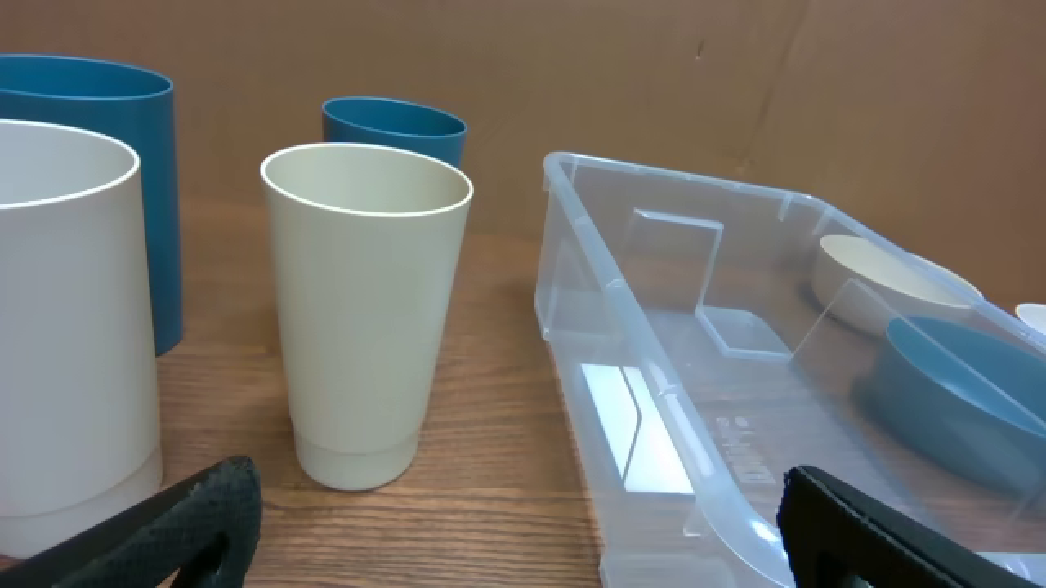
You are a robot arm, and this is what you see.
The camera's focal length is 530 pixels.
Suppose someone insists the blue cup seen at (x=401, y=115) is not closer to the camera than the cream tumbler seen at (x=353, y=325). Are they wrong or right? right
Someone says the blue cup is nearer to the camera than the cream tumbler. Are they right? no
